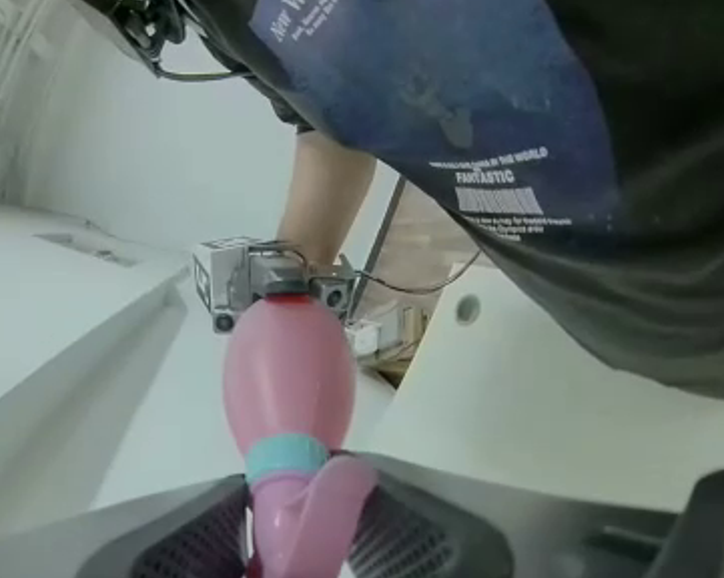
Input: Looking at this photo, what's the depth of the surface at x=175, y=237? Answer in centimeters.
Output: It's roughly 194.7 cm from the lens.
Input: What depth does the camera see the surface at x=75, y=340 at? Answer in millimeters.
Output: Maybe 420 mm.
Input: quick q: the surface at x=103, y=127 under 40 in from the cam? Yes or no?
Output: No
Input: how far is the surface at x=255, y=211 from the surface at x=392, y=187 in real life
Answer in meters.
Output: The distance is about 1.212 m.
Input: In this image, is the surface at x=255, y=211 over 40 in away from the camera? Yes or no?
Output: Yes
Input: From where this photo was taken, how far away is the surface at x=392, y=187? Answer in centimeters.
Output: Maybe 266.6 cm.
